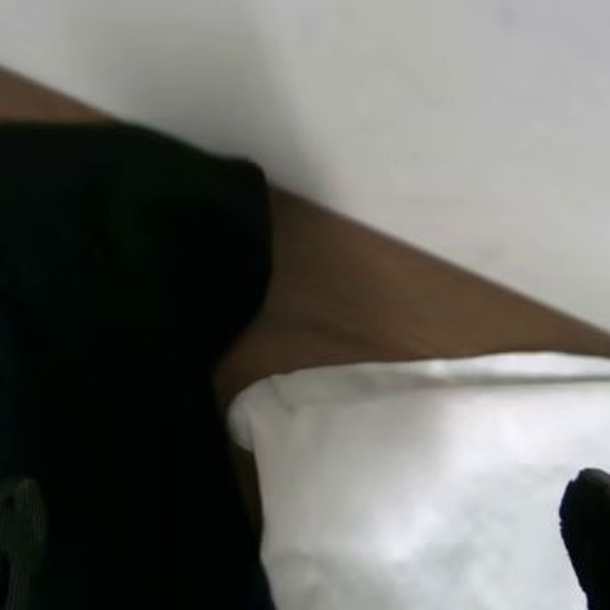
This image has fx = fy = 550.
The approach depth from the fingertips to the black garment @ (77, 263) is about 14 centimetres.
The approach depth from the fingertips to the cloth @ (424, 454) is about 13 centimetres.
Measured sideways from the fingers, the position of the black garment @ (77, 263) is 9 centimetres left.
The arm's lateral step to align the jaws with the cloth @ (424, 454) is 6 centimetres right.
